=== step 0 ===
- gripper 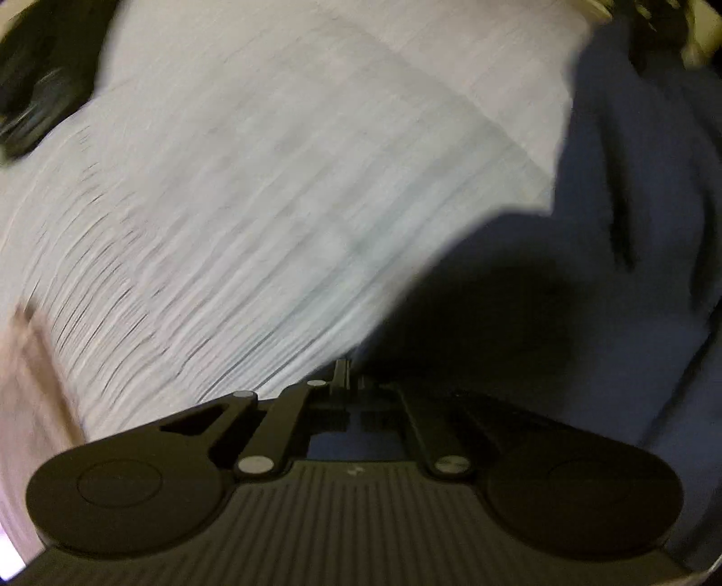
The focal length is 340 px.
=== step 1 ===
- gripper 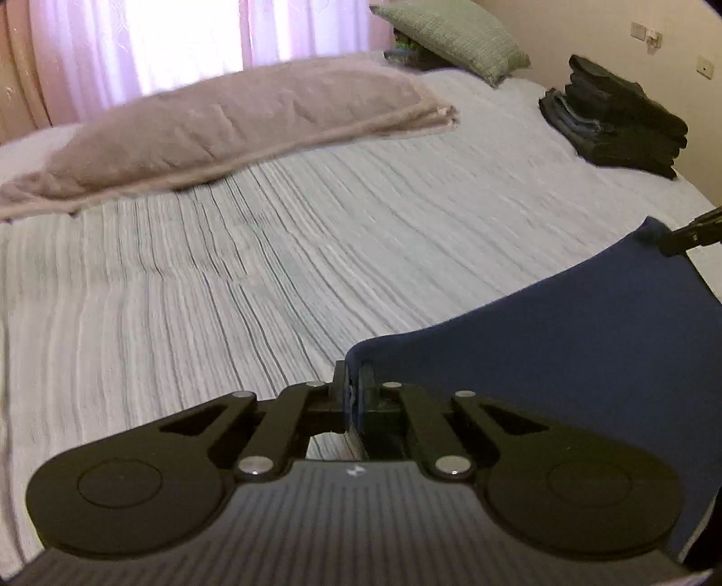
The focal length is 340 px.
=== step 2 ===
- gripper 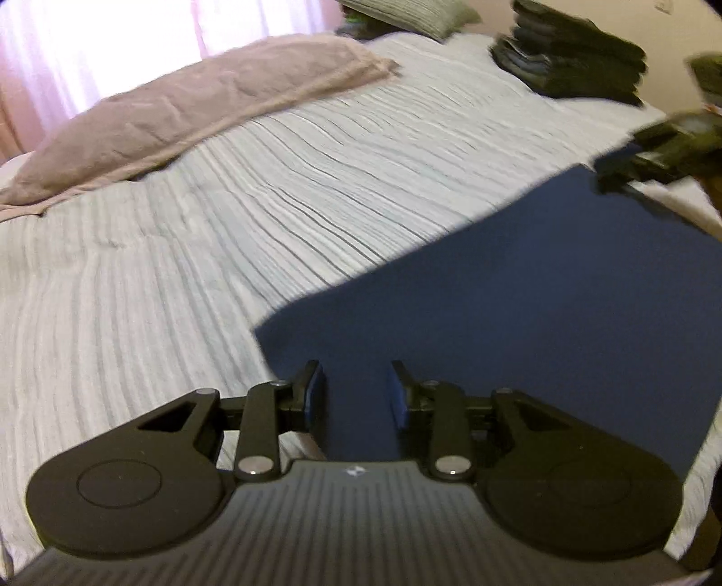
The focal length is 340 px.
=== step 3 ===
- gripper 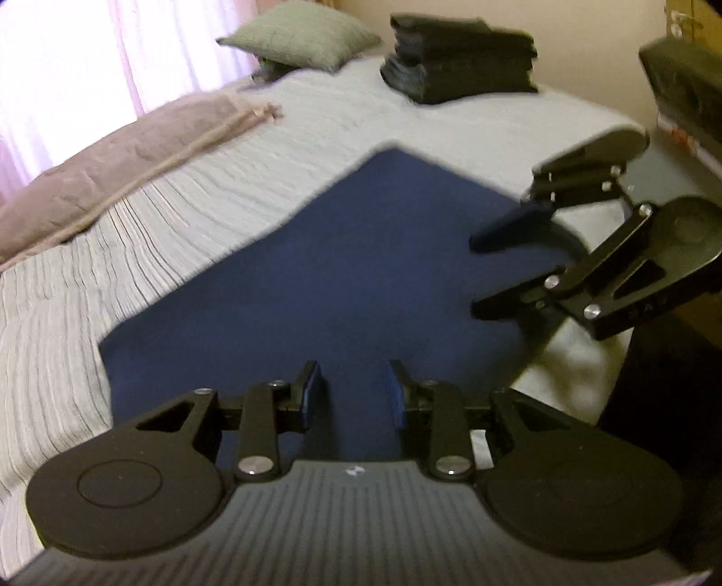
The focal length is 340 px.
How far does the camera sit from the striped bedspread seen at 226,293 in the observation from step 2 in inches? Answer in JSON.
{"result_in": 8.4}
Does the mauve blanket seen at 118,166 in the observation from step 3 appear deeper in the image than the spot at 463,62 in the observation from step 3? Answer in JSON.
{"result": false}
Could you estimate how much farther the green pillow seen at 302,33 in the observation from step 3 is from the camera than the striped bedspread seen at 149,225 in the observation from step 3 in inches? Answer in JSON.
{"result_in": 16.8}
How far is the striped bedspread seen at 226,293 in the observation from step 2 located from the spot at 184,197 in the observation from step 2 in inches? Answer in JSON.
{"result_in": 6.9}
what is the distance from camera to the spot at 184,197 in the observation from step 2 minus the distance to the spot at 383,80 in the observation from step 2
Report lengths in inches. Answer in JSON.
{"result_in": -7.4}
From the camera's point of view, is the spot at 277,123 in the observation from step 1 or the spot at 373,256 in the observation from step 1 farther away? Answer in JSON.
{"result": "spot at 277,123 in the observation from step 1"}
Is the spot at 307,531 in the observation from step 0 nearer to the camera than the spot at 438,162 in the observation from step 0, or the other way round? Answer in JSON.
{"result": "spot at 307,531 in the observation from step 0"}
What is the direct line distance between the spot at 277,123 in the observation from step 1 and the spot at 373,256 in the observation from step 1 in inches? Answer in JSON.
{"result_in": 10.9}
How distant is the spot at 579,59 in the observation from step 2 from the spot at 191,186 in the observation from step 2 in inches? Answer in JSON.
{"result_in": 28.6}
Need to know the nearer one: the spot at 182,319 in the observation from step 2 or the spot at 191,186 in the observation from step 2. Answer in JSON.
{"result": "spot at 182,319 in the observation from step 2"}
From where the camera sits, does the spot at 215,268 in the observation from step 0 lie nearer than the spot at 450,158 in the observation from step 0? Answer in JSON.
{"result": false}
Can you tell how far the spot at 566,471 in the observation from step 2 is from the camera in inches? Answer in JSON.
{"result_in": 2.1}
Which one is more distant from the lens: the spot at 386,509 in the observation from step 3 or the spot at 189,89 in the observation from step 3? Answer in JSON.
{"result": "spot at 189,89 in the observation from step 3"}
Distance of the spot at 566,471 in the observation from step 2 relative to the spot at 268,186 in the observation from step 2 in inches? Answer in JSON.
{"result_in": 12.7}
